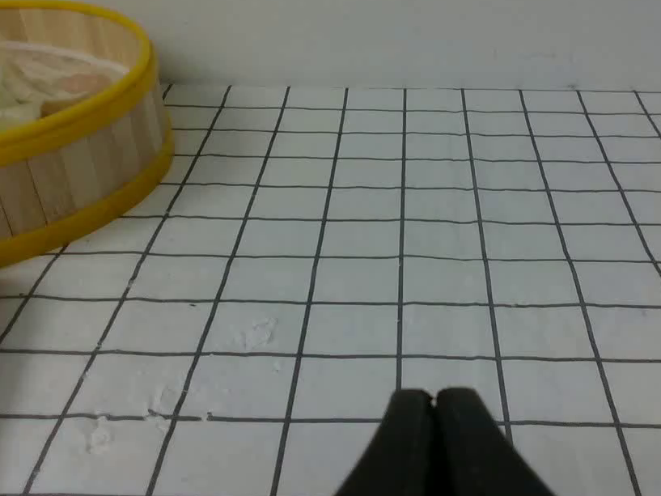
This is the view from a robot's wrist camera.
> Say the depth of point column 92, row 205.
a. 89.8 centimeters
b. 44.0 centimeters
b.
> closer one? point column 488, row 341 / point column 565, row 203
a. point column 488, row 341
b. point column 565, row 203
a.
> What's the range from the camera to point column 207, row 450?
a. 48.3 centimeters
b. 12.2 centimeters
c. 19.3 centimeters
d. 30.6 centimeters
d.
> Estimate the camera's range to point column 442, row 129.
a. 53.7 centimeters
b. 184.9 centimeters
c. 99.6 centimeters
a.
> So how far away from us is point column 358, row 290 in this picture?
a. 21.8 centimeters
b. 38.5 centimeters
b.
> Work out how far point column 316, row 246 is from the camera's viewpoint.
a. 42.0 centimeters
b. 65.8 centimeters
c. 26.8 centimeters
a.
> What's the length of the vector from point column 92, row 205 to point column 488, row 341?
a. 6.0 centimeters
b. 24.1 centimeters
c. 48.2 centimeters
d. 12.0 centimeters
b.
